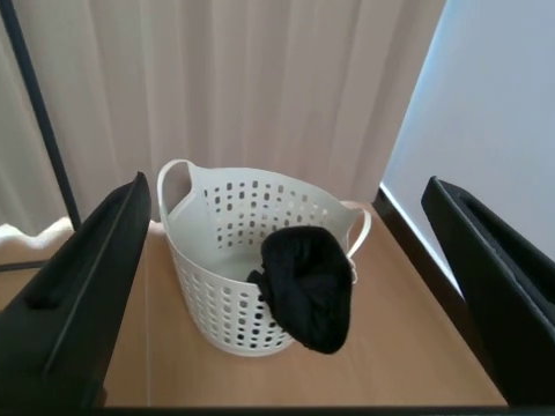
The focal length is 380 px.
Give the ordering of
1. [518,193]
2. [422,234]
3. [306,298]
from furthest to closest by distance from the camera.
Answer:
[422,234]
[518,193]
[306,298]

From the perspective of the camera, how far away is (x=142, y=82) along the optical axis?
88.0cm

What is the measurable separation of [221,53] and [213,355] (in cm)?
72.5

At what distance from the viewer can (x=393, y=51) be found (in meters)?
1.019

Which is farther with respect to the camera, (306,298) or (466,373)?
(466,373)

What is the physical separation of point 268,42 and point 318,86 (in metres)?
0.197

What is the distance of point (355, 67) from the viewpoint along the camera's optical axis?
1025 millimetres

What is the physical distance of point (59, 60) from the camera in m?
0.800

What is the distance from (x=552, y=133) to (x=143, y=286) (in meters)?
1.035

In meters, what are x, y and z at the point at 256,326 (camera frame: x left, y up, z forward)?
(0.045, -0.249, 0.774)

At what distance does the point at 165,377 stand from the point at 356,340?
475 millimetres

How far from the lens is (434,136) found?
3.573 ft

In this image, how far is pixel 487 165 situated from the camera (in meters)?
0.936

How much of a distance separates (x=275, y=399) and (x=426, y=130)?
0.845 metres

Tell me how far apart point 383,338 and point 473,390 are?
0.747ft

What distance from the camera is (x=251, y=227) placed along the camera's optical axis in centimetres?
104.9

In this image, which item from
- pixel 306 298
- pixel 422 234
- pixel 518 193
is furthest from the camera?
pixel 422 234

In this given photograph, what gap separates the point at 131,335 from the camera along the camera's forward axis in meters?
0.895

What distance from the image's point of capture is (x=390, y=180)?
1311mm

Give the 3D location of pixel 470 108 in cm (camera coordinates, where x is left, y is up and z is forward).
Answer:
(-49.2, 25.6, 96.7)

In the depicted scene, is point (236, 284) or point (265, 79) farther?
point (265, 79)

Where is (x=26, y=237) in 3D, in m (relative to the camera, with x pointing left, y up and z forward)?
(0.784, -0.092, 1.110)
